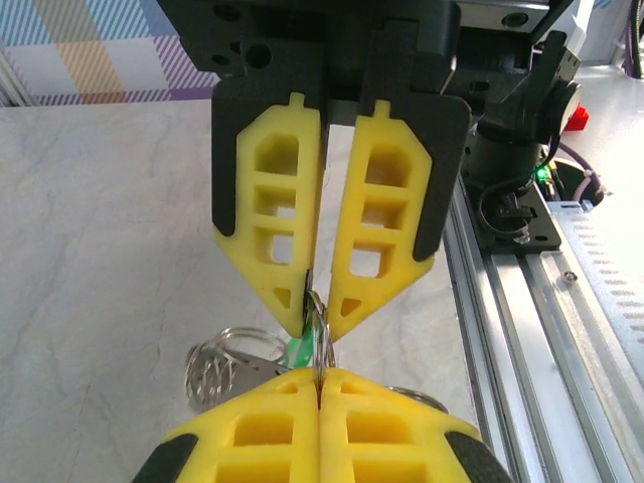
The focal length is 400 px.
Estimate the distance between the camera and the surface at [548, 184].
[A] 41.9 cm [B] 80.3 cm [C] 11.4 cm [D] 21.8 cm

A

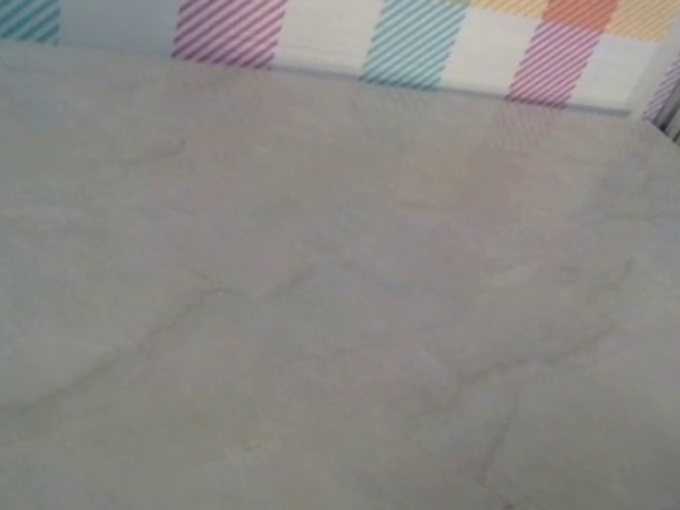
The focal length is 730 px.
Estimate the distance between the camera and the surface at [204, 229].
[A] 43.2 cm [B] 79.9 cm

A

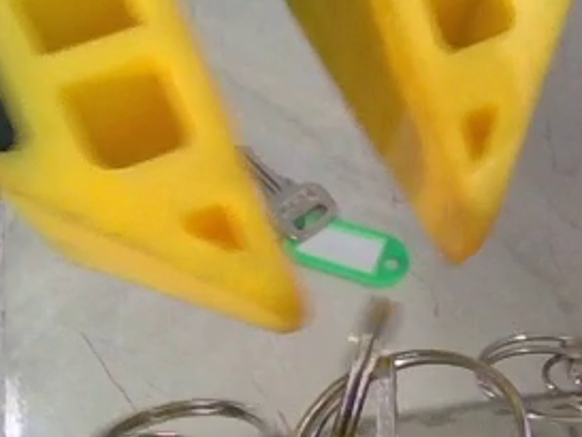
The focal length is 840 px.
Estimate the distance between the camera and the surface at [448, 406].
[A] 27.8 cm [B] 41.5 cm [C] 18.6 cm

A

